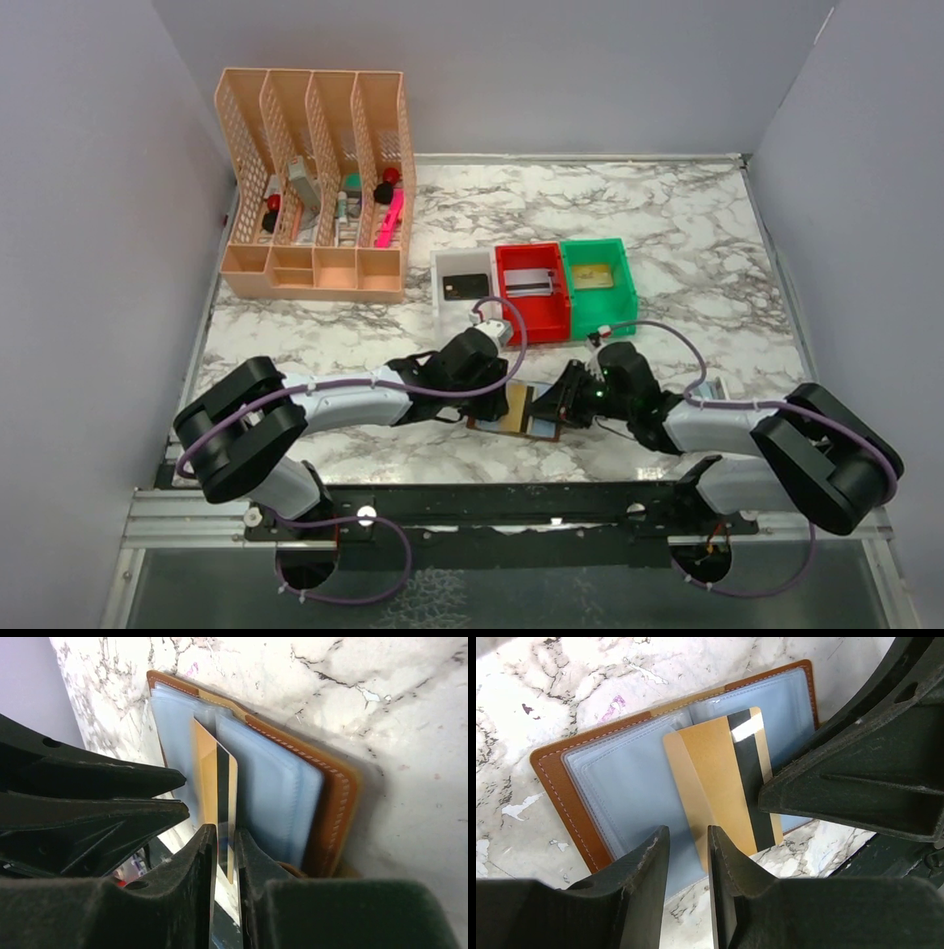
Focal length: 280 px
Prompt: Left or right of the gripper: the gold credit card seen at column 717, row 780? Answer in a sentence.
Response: To bring the tool in line with the gold credit card seen at column 717, row 780, nudge it right.

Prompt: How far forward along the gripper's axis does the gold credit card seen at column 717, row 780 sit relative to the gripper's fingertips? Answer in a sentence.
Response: The gripper's remaining advance to be level with the gold credit card seen at column 717, row 780 is 23mm.

